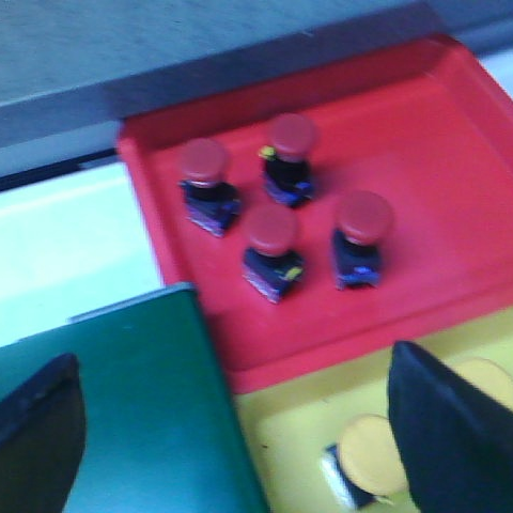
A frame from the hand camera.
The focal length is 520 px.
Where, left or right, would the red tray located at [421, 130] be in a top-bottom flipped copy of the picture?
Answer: right
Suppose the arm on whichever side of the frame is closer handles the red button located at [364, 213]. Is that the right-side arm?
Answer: yes
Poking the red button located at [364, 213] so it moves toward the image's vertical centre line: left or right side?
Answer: right
